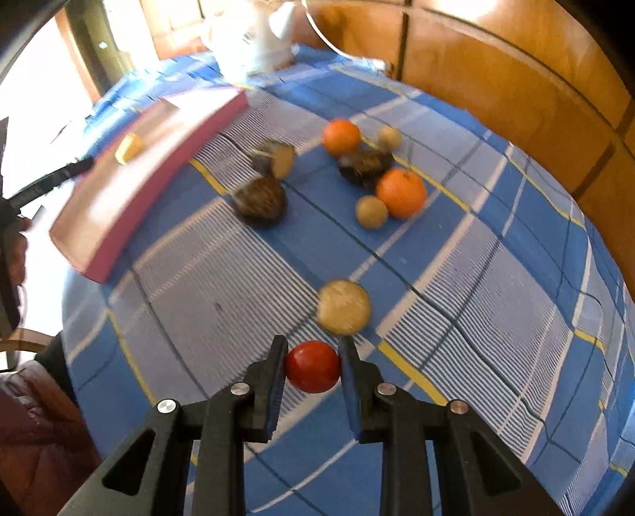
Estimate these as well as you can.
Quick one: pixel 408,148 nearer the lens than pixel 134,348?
No.
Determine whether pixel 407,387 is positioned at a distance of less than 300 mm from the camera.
Yes.
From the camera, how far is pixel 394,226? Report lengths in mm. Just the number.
189
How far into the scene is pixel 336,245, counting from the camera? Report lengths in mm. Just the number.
183
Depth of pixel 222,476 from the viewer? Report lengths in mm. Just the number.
41
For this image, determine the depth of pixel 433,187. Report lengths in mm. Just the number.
206
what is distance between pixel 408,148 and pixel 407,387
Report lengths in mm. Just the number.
237
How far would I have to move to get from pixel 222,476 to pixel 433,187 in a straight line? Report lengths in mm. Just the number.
255
